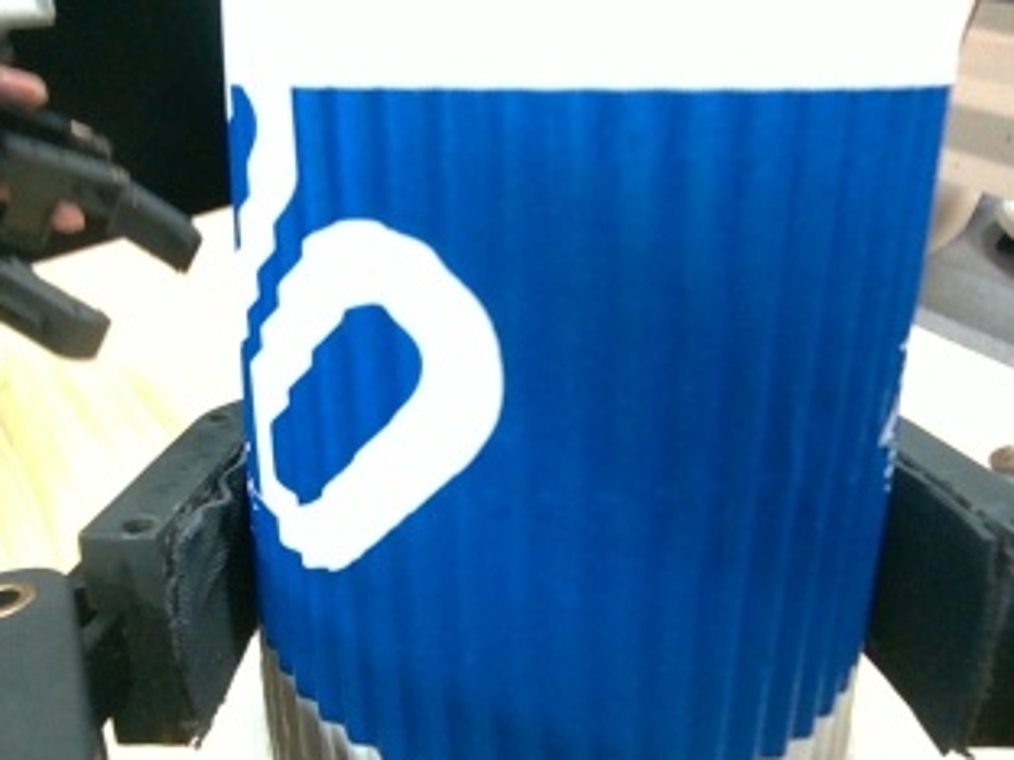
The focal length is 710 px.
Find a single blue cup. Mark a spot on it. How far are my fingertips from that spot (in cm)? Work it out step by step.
Where the fingertips would meet: at (538, 443), depth: about 11.2 cm
Single blue cup: at (609, 404), depth: about 5.2 cm
Ahead = object depth - fingertip depth = 5.2 - 11.2 = -6.0 cm
Right of the fingertips: about 0.0 cm
Down from the fingertips: about -0.7 cm
Total distance = sqrt(ahead^2 + right^2 + down^2) = sqrt((-6.0)^2 + 0.0^2 + (-0.7)^2) = 6.0 cm
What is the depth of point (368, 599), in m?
0.061
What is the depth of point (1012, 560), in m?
0.063
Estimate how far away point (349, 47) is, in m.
0.050
